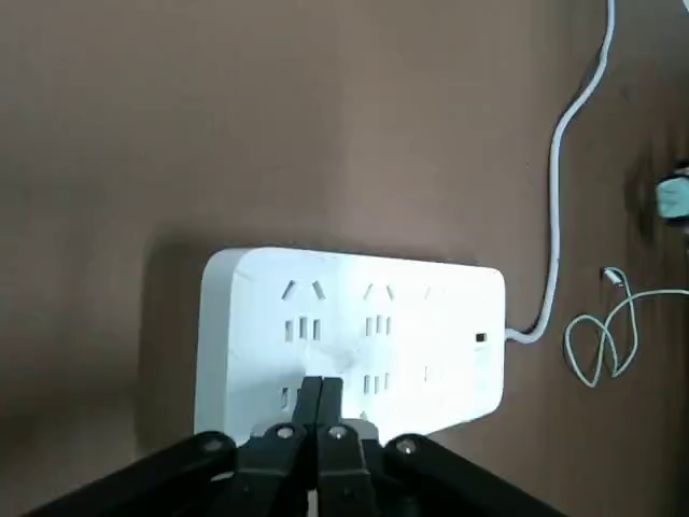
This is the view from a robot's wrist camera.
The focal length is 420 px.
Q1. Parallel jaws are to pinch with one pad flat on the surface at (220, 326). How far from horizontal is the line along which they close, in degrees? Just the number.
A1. 1

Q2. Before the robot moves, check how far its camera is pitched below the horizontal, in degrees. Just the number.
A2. 49

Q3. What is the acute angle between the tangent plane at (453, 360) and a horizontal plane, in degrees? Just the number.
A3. 1

